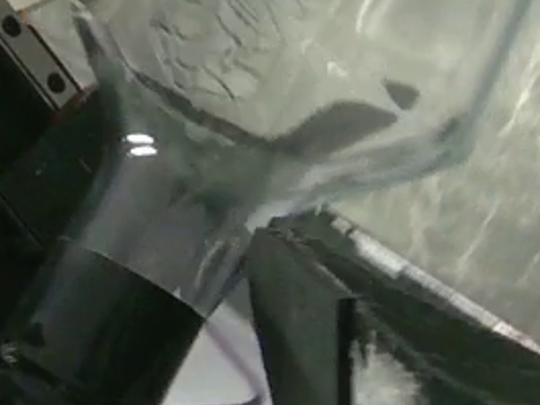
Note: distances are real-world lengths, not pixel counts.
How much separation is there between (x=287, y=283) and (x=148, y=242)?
3.5cm

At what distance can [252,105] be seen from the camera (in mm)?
153

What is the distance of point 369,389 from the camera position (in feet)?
0.322

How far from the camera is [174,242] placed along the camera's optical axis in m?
0.157

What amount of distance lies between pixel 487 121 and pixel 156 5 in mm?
236

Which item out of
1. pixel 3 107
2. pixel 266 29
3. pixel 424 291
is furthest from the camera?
pixel 424 291

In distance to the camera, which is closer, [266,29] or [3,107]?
[266,29]

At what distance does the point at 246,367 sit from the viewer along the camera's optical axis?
622 mm

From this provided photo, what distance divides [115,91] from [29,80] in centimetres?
8.6

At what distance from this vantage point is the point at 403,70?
0.517ft

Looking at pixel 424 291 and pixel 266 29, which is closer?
pixel 266 29

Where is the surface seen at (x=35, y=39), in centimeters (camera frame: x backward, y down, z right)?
(-23.4, -4.4, -6.4)

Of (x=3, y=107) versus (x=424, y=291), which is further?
(x=424, y=291)

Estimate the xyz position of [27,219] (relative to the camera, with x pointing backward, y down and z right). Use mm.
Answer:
(-219, 5, -61)

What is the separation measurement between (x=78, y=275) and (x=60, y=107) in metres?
0.095

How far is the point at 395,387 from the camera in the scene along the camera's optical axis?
0.090m

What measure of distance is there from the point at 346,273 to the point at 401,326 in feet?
0.062

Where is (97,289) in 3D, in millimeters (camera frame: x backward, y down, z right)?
(-152, 15, -30)

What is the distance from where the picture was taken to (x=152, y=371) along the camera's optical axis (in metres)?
0.155

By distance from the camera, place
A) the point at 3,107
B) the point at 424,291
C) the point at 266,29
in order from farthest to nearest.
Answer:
the point at 424,291
the point at 3,107
the point at 266,29

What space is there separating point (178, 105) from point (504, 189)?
24.1cm

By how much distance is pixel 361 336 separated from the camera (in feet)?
0.329

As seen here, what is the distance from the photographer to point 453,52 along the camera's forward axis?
16.0 cm
